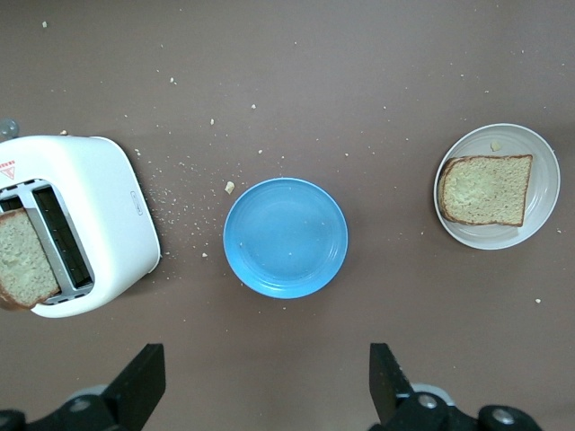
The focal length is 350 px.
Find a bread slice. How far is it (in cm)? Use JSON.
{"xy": [482, 190], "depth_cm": 53.6}
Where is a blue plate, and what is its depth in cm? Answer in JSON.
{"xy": [284, 229], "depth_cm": 56.8}
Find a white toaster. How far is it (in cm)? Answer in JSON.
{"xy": [75, 183], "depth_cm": 40.3}
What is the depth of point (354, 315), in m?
0.600
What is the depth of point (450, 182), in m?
0.533
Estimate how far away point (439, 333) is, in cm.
60.5
